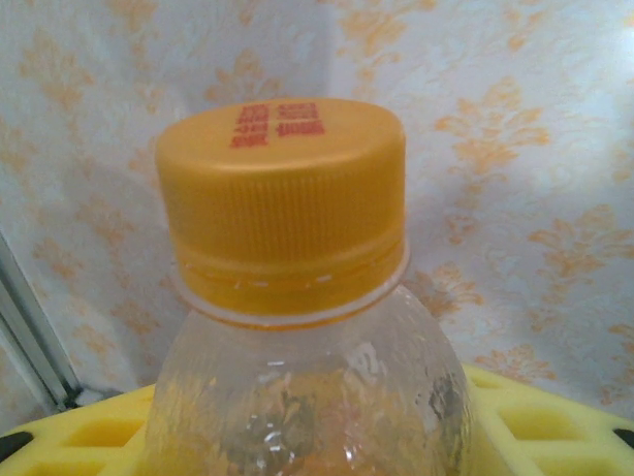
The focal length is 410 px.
Seen from the camera, which is farther off, the spot at (62, 260) or the spot at (567, 435)? The spot at (62, 260), I'd say.
The spot at (412, 288) vs the spot at (462, 3): is the first one nearer the camera? nope
Please report the distance between the lens and the spot at (42, 430). Report lengths in m. A rough figure will do. The spot at (42, 430) sits about 0.07 m away.
